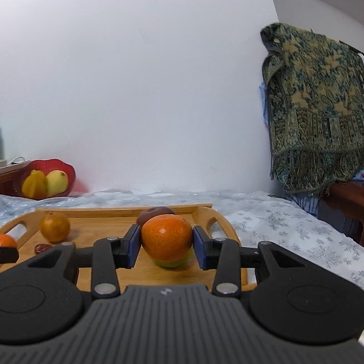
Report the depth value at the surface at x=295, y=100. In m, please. ~0.591 meters
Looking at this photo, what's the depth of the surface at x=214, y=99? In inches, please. ~27.3 inches
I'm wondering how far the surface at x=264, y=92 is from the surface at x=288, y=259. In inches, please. ~29.1 inches
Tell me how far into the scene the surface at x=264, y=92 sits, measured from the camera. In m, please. ~0.672 meters
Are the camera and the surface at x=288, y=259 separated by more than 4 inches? No
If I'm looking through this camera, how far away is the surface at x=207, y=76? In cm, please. ~67.5 centimeters
